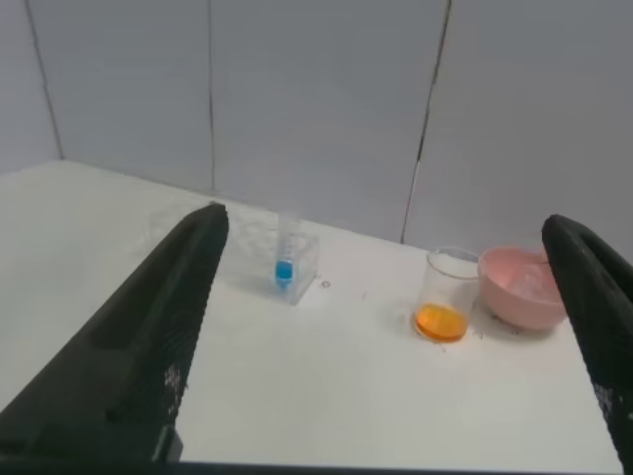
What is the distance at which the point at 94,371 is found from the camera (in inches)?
2.89

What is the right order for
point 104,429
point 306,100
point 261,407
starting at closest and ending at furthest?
point 104,429 → point 261,407 → point 306,100

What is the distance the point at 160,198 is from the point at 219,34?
1.123 feet

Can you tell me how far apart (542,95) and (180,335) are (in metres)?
0.66

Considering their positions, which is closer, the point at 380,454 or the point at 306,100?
the point at 380,454

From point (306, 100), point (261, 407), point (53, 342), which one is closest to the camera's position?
point (261, 407)

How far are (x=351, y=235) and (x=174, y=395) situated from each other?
725 mm

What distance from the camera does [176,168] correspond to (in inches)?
36.00

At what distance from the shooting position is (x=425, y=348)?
1.777ft

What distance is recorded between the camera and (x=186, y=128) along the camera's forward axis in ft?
2.83

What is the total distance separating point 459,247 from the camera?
2.464ft

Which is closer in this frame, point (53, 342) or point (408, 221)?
point (53, 342)

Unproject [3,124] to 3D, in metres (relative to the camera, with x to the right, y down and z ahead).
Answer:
(-0.608, -0.220, 0.879)

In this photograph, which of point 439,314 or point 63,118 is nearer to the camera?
point 439,314

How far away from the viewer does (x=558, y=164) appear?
24.94 inches

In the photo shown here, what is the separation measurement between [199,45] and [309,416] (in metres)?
0.65

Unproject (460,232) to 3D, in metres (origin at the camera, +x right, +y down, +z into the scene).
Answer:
(0.256, -0.008, 0.738)

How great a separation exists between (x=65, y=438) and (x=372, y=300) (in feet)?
1.91

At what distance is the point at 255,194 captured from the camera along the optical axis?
867 mm

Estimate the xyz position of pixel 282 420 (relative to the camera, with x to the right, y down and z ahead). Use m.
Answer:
(-0.033, 0.187, 0.438)

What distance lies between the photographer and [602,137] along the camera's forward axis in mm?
598

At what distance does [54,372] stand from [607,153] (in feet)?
2.39

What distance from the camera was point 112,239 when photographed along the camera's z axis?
743 mm
